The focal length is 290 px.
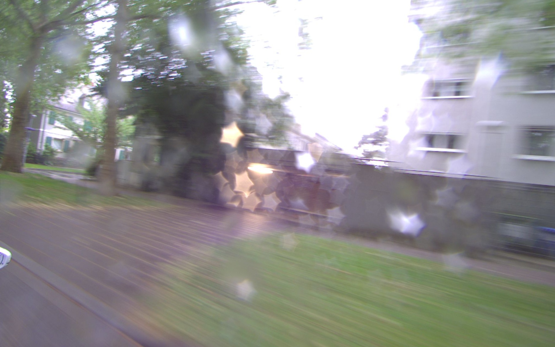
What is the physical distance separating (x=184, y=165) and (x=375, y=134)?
3144 centimetres

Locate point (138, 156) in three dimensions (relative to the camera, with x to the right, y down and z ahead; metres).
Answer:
(-11.33, -1.92, 22.95)

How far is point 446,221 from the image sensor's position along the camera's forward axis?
8859 mm

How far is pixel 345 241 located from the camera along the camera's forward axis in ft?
26.2

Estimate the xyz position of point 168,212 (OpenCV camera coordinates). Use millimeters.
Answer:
(-3657, 1010, 9505)

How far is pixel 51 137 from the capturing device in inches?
1361

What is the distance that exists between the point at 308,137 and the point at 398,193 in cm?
1817

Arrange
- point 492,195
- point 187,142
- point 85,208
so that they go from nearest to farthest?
1. point 85,208
2. point 492,195
3. point 187,142

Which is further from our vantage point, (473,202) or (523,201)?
(523,201)

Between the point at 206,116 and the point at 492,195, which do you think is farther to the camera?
the point at 206,116

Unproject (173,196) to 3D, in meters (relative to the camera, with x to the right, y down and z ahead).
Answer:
(-5.66, 0.77, 15.29)

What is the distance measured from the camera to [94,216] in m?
7.24

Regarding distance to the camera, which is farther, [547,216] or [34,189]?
[547,216]

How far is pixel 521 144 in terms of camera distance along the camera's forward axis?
12.6 m

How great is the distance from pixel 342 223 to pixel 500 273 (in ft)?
15.9

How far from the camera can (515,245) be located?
10246mm

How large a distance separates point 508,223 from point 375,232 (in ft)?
16.3

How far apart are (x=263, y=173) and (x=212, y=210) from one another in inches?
198

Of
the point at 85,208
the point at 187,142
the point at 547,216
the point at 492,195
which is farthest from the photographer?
the point at 187,142

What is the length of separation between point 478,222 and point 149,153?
2132 centimetres

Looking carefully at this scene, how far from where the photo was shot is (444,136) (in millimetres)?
17481

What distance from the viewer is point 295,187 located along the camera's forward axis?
19566 millimetres

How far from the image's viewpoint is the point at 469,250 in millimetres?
8483
